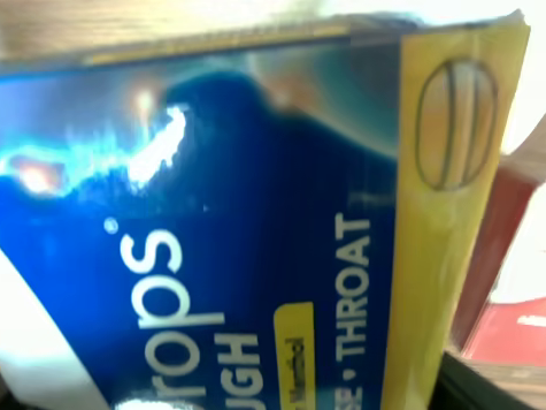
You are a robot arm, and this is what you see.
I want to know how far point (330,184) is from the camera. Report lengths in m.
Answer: approximately 0.047 metres
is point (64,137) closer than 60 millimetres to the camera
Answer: yes
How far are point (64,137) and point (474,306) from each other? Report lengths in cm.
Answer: approximately 18.7 centimetres
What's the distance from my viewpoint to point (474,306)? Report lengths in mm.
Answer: approximately 179 millimetres
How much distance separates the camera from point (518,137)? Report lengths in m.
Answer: approximately 0.173 metres
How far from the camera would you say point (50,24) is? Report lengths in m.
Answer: approximately 0.157 metres
